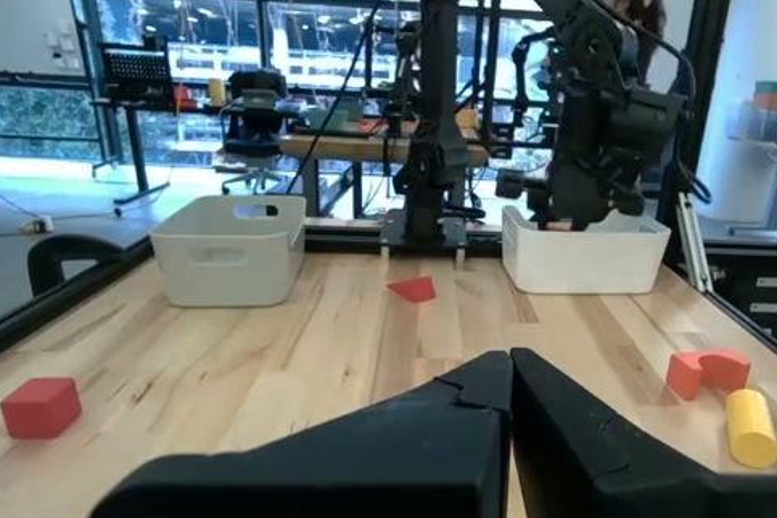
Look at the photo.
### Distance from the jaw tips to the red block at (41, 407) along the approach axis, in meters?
Around 0.200 m forward.

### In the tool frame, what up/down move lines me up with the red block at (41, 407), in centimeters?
Go 14.3 cm down.

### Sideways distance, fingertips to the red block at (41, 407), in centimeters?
Close to 29.2 cm left.

